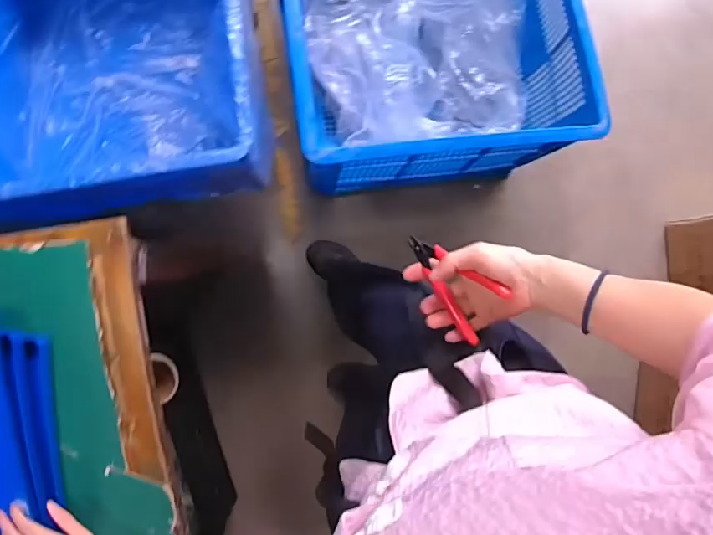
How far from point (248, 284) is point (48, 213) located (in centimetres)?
53.7

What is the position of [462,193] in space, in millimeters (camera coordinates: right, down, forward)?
(272, -185, 1282)

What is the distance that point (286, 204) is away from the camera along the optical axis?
1264 millimetres

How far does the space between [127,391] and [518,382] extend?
0.40 meters

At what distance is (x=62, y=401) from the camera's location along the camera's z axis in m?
0.50

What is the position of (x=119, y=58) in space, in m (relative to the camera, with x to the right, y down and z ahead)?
(-0.480, -0.416, 0.901)

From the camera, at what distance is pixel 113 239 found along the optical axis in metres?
0.51

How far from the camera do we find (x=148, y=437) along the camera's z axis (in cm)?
51.7

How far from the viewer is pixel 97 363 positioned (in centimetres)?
50.9

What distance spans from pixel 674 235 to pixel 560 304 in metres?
1.10

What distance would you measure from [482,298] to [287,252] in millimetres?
832

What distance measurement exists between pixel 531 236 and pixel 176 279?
914mm

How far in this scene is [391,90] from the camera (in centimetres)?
106.3

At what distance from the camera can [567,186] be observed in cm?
130.7

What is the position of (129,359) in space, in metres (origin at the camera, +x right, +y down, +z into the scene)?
(-0.245, 0.106, 0.518)

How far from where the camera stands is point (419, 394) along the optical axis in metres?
0.47

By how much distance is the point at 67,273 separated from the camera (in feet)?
1.65

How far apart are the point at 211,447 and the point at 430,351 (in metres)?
0.88
